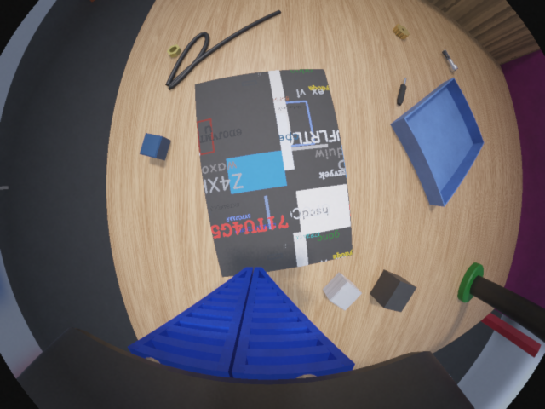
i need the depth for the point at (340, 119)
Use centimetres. 19.5 cm.
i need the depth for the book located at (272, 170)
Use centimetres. 16.2 cm.
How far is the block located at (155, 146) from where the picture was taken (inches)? 6.5 in.
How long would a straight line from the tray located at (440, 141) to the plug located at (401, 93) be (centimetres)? 9.8 cm.
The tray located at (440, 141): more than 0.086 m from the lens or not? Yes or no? Yes.
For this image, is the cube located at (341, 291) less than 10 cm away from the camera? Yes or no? No.
